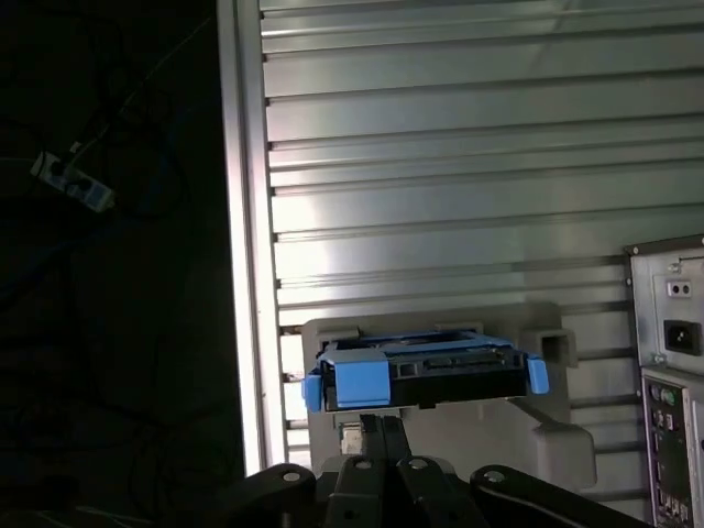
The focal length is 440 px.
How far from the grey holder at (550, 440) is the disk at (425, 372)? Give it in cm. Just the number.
7.7
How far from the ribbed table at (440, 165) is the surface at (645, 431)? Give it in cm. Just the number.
27.8
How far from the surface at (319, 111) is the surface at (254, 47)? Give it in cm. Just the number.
8.1
